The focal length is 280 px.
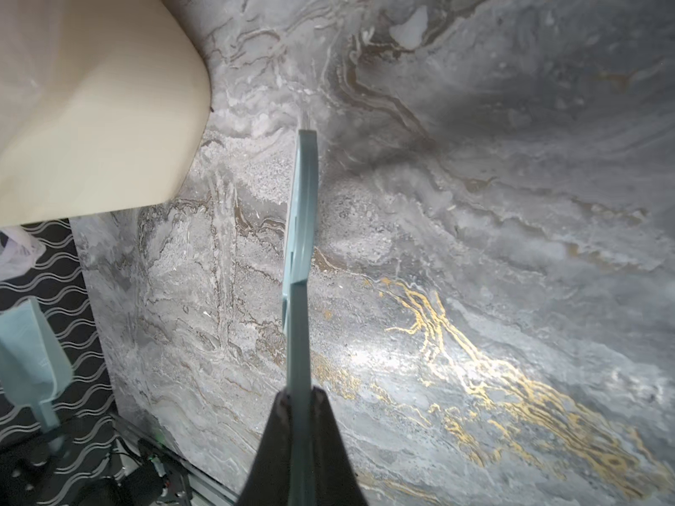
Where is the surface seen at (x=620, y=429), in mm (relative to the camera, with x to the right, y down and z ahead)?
(133, 78, 157)

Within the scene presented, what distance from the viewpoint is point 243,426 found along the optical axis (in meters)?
0.339

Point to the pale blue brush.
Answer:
[302,210]

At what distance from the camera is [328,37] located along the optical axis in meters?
0.191

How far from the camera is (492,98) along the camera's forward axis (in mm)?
155

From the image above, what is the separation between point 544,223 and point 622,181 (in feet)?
0.098

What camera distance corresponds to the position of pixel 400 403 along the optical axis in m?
0.218

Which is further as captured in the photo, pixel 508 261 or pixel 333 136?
pixel 333 136

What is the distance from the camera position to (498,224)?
165mm

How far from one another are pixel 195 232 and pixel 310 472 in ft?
1.004

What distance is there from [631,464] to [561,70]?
176mm

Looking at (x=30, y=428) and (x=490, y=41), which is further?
(x=30, y=428)

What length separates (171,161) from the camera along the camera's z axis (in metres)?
0.270

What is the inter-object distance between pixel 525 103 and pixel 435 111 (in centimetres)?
4.1

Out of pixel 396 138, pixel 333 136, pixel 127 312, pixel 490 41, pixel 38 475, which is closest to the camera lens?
pixel 490 41

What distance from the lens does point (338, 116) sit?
0.652ft

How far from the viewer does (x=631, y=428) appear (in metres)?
0.155

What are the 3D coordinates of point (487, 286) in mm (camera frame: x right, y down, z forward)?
(83, 18, 173)
